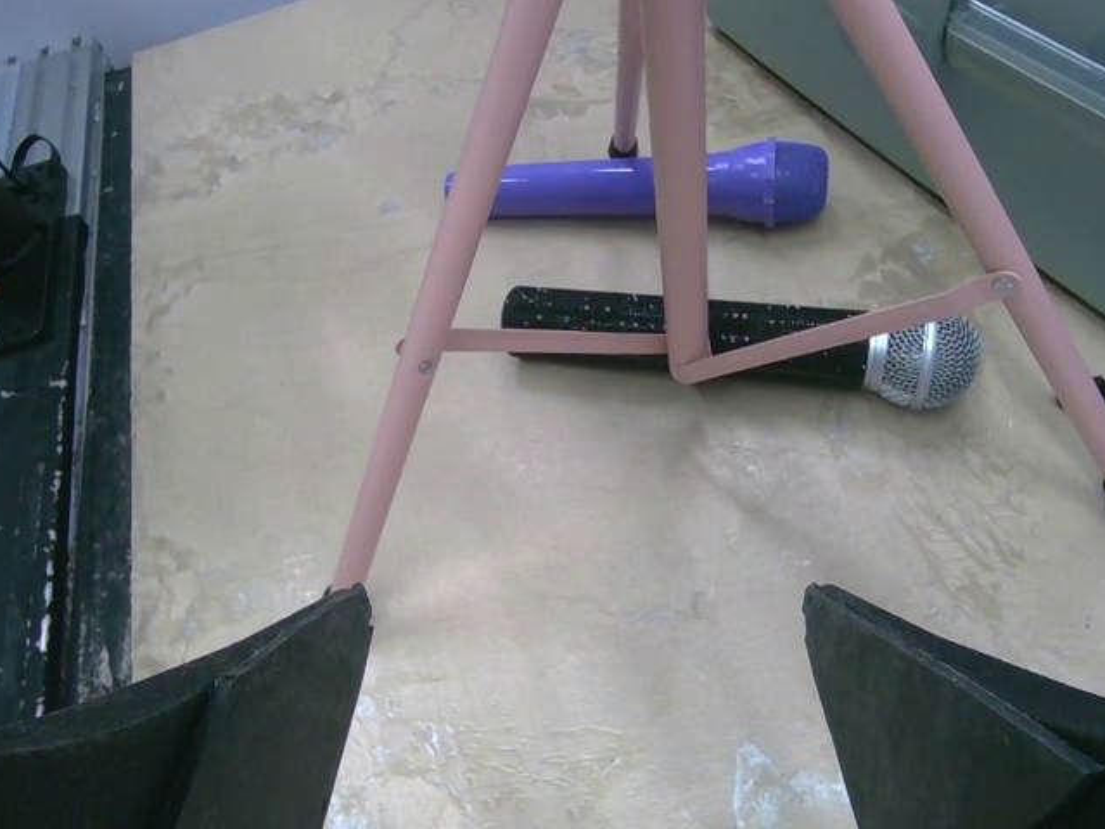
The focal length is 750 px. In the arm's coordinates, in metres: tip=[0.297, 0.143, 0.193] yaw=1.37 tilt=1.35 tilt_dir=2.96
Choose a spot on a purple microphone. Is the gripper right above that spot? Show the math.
Purple microphone: pixel (765, 175)
Spot straight below the gripper: (646, 780)
Gap right in the image ≈ 0.086 m
Gap up in the image ≈ 0.299 m
Image right, in the arm's axes = (cos(yaw), sin(yaw)) = (cos(1.37), sin(1.37)) = (0.199, 0.980)
Image up, in the arm's axes = (-sin(yaw), cos(yaw)) = (-0.980, 0.199)
Move = gap right × image right + gap up × image up = 0.086 × (0.199, 0.980) + 0.299 × (-0.980, 0.199) = (-0.276, 0.144) m
New position = tip + move = (0.297, 0.143) + (-0.276, 0.144) = (0.021, 0.287) m
Length of the move = √((-0.276)² + 0.144²) = 0.311 m
Lined up (within 0.02 m)? 0.311 ≥ 0.02, so no
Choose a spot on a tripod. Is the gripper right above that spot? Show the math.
Tripod: pixel (673, 51)
Spot straight below the gripper: (646, 780)
Gap right in the image ≈ 0.030 m
Gap up in the image ≈ 0.167 m
Image right, in the arm's axes = (cos(yaw), sin(yaw)) = (cos(1.37), sin(1.37)) = (0.199, 0.980)
Image up, in the arm's axes = (-sin(yaw), cos(yaw)) = (-0.980, 0.199)
Move = gap right × image right + gap up × image up = 0.030 × (0.199, 0.980) + 0.167 × (-0.980, 0.199) = (-0.158, 0.063) m
New position = tip + move = (0.297, 0.143) + (-0.158, 0.063) = (0.139, 0.206) m
Length of the move = √((-0.158)² + 0.063²) = 0.170 m
Lined up (within 0.02 m)? 0.170 ≥ 0.02, so no
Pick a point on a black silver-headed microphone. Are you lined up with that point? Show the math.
Black silver-headed microphone: pixel (912, 366)
Spot straight below the gripper: (646, 780)
Gap right in the image ≈ 0.133 m
Gap up in the image ≈ 0.161 m
Image right, in the arm's axes = (cos(yaw), sin(yaw)) = (cos(1.37), sin(1.37)) = (0.199, 0.980)
Image up, in the arm's axes = (-sin(yaw), cos(yaw)) = (-0.980, 0.199)
Move = gap right × image right + gap up × image up = 0.133 × (0.199, 0.980) + 0.161 × (-0.980, 0.199) = (-0.131, 0.162) m
New position = tip + move = (0.297, 0.143) + (-0.131, 0.162) = (0.166, 0.305) m
Length of the move = √((-0.131)² + 0.162²) = 0.208 m
Lined up (within 0.02 m)? 0.208 ≥ 0.02, so no
